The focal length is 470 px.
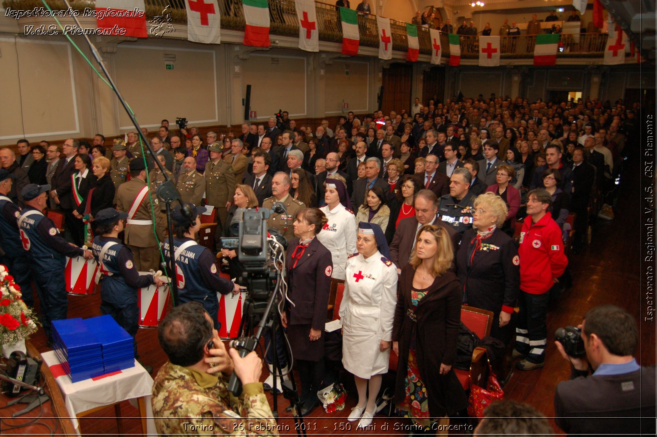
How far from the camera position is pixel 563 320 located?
16.9 ft

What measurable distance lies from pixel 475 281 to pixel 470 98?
18.9 metres

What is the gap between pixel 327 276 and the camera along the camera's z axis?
11.3 ft

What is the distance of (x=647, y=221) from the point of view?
7832 mm

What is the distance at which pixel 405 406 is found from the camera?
3324mm

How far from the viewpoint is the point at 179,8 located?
998 cm

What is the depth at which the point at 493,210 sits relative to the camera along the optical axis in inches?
148

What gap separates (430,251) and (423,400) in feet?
3.35

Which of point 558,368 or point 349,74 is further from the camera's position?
point 349,74

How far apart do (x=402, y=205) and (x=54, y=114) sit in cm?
815

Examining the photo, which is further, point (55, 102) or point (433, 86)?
point (433, 86)

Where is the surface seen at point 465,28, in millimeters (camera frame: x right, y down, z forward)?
(6205, -8560, 21422)

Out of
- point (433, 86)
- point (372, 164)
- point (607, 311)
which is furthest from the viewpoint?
point (433, 86)

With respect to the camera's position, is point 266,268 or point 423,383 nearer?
point 266,268

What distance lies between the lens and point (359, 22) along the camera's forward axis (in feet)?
50.0

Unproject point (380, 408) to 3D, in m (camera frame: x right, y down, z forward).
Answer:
(0.39, 1.43, 3.57)

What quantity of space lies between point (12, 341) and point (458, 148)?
7.96 meters

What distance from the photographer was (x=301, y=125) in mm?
15453

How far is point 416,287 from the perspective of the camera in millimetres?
3129

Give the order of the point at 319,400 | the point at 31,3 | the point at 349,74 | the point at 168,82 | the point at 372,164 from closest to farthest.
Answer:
the point at 319,400 < the point at 372,164 < the point at 31,3 < the point at 168,82 < the point at 349,74

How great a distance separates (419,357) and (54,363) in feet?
7.44

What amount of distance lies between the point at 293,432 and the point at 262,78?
12.2m

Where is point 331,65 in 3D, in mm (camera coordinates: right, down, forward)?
(121, -5316, 16438)
